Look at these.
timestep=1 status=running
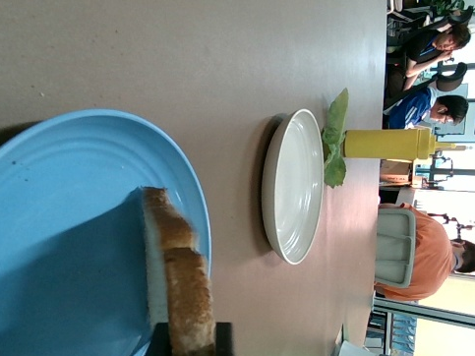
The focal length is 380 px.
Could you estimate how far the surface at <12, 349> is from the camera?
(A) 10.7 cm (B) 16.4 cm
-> B
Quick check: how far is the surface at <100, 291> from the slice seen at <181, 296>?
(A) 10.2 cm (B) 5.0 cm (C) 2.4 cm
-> A
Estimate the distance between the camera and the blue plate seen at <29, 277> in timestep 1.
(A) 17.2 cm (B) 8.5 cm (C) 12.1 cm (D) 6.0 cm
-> A
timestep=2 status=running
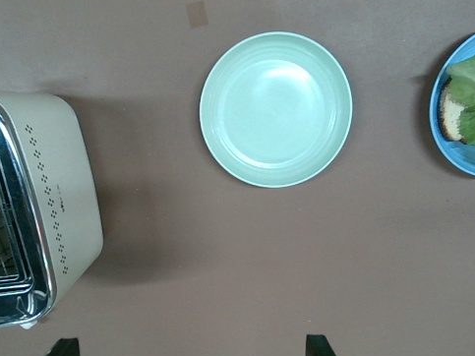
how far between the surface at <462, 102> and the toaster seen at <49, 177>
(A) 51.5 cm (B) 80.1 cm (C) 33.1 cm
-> A
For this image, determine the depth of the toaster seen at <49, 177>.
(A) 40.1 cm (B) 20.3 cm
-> A
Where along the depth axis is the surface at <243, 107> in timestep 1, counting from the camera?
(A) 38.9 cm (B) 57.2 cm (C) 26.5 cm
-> A
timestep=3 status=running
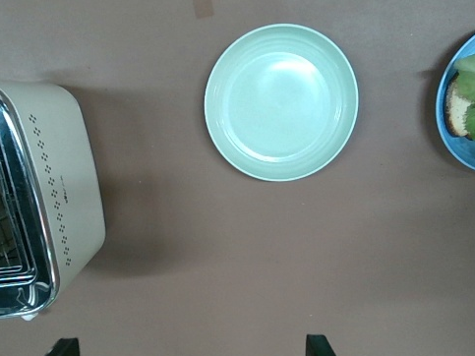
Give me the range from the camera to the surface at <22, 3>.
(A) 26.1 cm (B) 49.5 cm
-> B
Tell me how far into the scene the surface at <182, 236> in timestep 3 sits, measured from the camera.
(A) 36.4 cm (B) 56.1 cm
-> B
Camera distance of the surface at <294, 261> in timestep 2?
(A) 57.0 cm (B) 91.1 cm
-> A
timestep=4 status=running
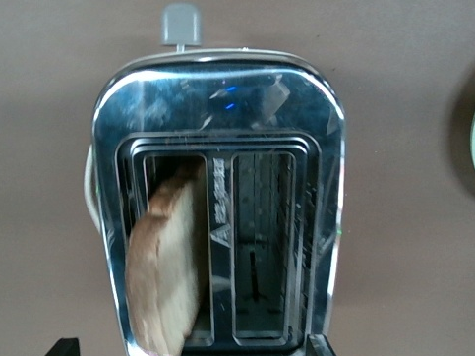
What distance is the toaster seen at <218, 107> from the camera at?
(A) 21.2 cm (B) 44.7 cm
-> A
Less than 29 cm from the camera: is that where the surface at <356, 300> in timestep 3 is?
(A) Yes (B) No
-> B
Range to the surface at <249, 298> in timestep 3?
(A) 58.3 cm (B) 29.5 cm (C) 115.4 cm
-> A
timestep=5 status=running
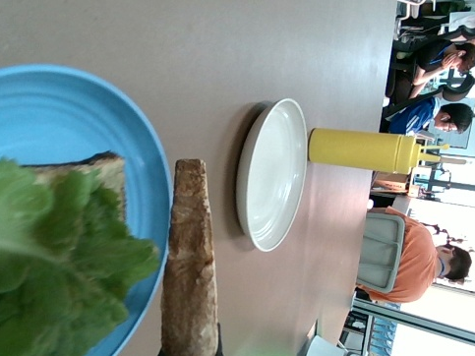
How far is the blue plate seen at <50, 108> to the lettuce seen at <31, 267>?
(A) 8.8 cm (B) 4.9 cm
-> A
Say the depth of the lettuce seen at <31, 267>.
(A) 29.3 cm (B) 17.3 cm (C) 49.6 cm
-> B
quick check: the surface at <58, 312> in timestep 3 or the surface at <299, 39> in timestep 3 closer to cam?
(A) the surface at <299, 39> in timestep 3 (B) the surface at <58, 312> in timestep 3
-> A
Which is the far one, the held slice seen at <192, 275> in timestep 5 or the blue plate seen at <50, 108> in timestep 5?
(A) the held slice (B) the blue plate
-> B
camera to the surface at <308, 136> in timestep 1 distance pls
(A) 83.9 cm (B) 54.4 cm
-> B
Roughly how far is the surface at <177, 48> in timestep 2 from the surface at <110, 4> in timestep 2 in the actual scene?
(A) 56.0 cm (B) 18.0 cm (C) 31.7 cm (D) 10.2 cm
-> D
